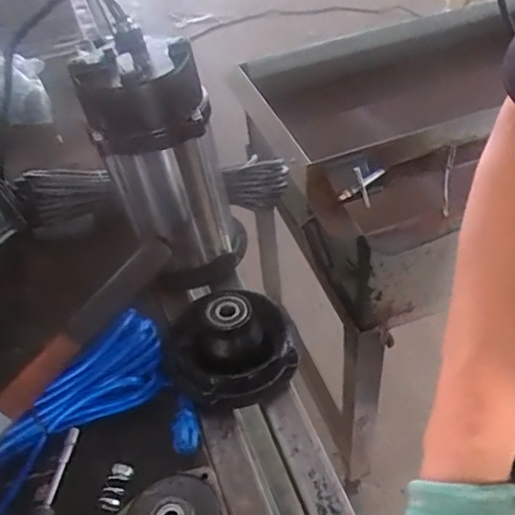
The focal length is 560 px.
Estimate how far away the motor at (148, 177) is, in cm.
61.7
